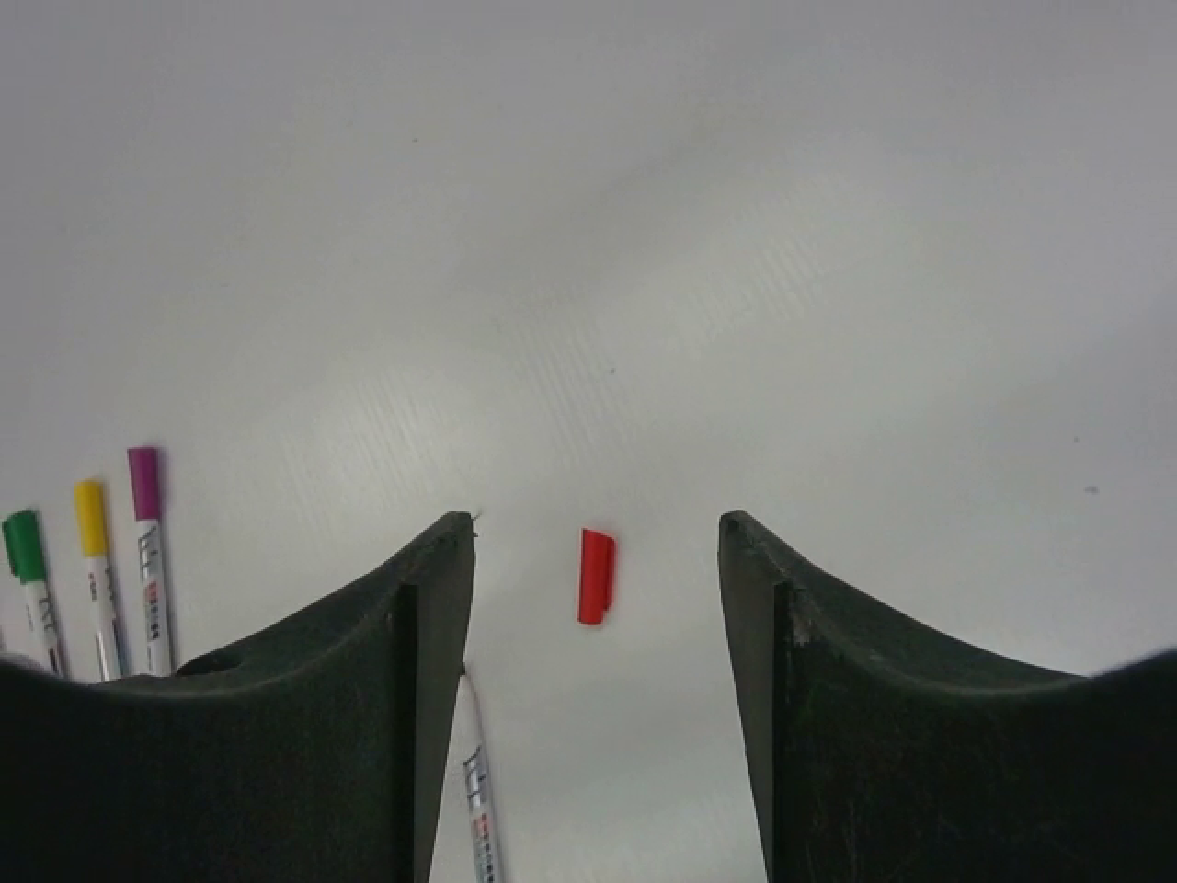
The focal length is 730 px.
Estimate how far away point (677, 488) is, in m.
0.320
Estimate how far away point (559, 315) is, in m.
0.341
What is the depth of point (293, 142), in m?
0.389
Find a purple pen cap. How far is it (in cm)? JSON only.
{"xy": [144, 458], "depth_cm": 38.7}
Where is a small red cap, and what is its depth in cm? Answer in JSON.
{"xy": [598, 547], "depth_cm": 31.9}
